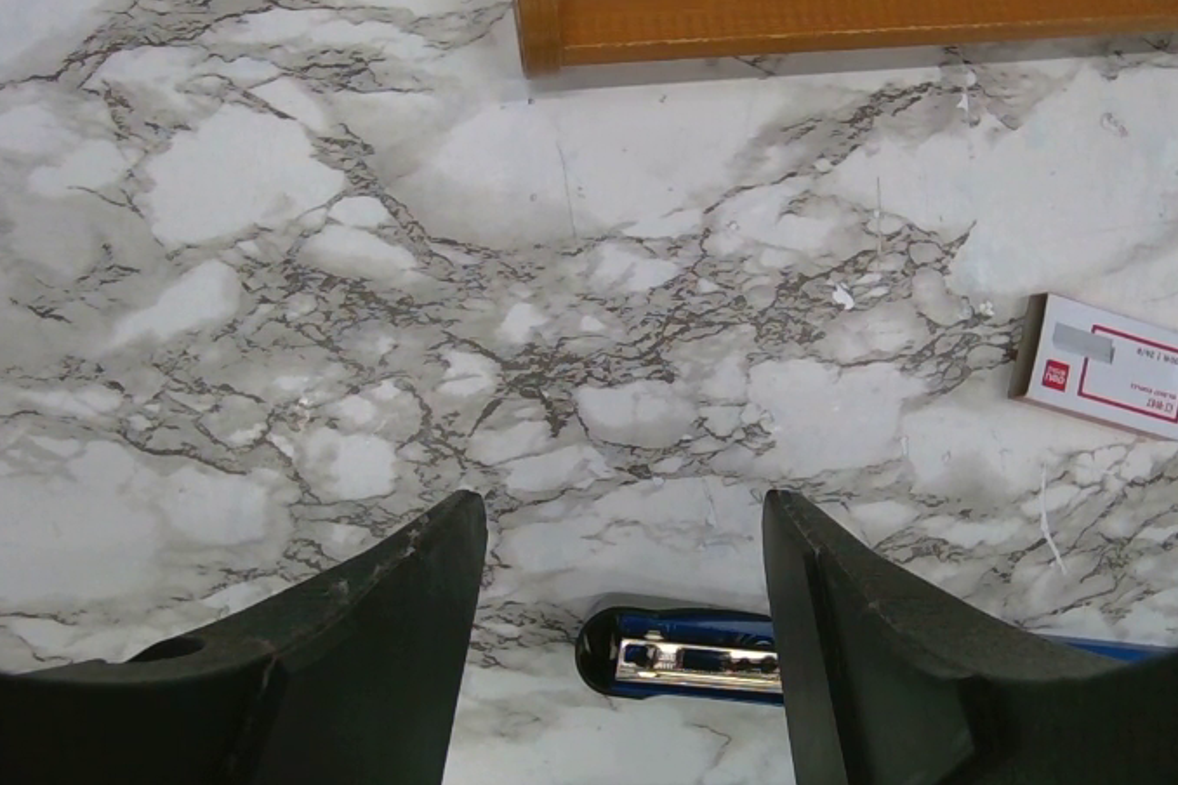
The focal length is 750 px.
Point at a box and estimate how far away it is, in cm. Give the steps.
Pixel: (1109, 369)
Opposite edges: (1095, 421), (1123, 317)
Size in pixels = √((1123 − 1095)² + (421 − 317)²) = 108 px
Real size ≈ 3.9 cm
Distance from the camera = focal length × real size ÷ size in pixels = 750 × 3.9 ÷ 108 = 27.1 cm
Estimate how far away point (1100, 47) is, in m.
0.28
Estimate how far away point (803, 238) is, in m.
0.26
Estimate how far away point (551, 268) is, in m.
0.25
